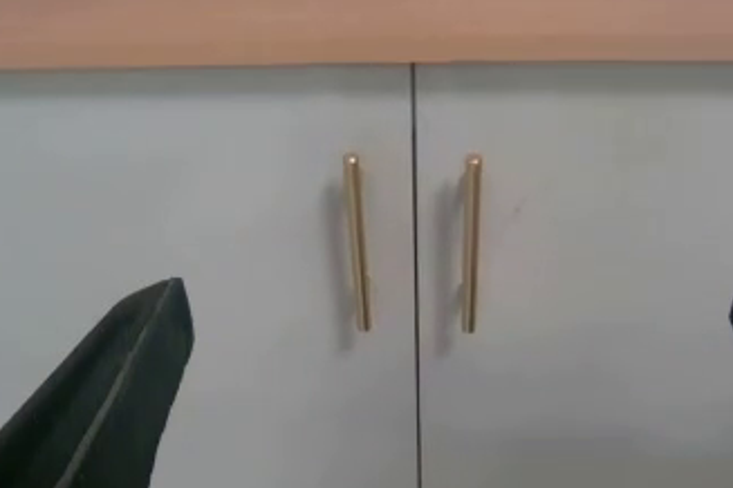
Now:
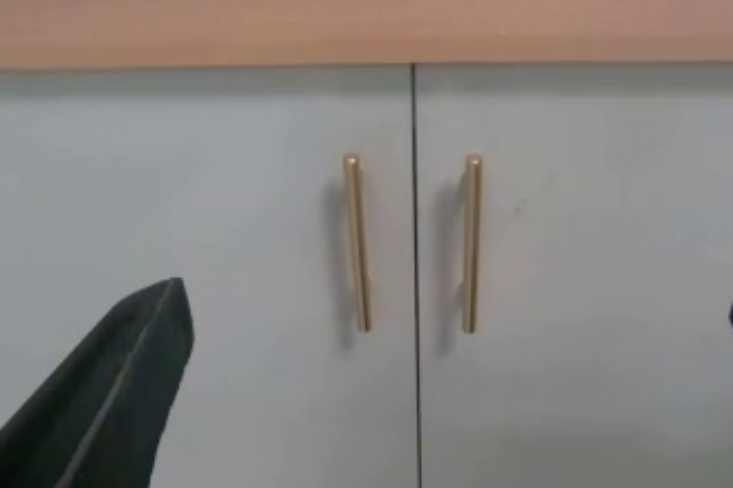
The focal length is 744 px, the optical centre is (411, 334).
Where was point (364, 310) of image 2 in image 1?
[363, 310]
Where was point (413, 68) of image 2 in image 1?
[413, 67]
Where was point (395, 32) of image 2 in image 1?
[395, 32]
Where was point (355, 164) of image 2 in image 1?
[355, 164]
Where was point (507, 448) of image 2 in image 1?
[507, 448]
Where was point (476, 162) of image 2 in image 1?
[475, 162]
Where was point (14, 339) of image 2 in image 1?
[14, 338]
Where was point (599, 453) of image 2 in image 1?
[599, 453]
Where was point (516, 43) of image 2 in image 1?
[516, 43]
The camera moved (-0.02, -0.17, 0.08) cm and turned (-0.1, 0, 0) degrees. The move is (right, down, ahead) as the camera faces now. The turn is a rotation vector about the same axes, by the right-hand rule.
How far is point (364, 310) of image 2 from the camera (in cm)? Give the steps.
Same point in image 1: (363, 310)
Lens distortion: small
Without the rotation = (363, 310) rotated by (0.1, 0, 0) degrees = (363, 309)
Disparity in x = 363 − 364 = -1 px, too small to triangulate
Estimated depth ≈ 56.7 cm
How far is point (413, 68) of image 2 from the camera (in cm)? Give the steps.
Same point in image 1: (413, 67)
Lens distortion: small
Without the rotation = (413, 67) rotated by (0.1, 0, 0) degrees = (413, 66)
Disparity in y = 66 − 68 = -2 px, too small to triangulate
Estimated depth ≈ 47.5 cm
